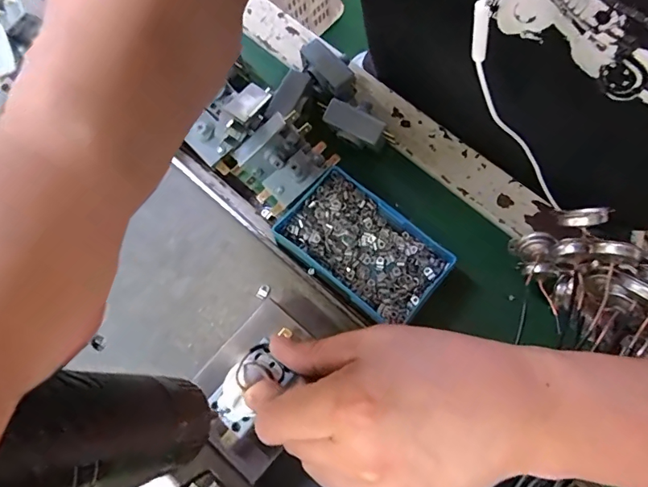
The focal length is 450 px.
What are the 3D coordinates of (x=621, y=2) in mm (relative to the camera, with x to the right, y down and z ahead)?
(134, -109, 192)

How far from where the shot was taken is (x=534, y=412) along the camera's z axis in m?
0.181

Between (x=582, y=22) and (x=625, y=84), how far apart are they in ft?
0.131

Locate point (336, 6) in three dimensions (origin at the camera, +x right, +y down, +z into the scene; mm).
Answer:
(33, -637, 1205)

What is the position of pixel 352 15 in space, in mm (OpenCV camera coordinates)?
(78, -610, 1196)

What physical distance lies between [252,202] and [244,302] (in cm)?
10.5

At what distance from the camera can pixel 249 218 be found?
352 mm

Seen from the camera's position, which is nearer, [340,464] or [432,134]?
[340,464]

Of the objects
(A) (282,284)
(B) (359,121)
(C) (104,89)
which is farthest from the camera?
(B) (359,121)

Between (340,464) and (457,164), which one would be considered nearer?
(340,464)

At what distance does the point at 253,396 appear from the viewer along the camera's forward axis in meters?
0.223

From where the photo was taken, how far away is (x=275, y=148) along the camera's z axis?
33.3 cm

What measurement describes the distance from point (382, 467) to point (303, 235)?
0.181 metres

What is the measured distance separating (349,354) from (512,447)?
0.082m

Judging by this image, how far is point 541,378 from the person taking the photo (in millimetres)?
186

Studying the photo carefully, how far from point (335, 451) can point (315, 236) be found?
0.170 meters

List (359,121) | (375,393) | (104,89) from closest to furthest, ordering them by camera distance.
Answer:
(104,89) → (375,393) → (359,121)

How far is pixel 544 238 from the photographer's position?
27.7cm

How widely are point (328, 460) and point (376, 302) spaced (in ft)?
0.458

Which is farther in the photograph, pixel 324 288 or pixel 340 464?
pixel 324 288

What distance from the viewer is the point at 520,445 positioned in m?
0.182

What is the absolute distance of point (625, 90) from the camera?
8.93 inches

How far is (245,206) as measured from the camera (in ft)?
1.168
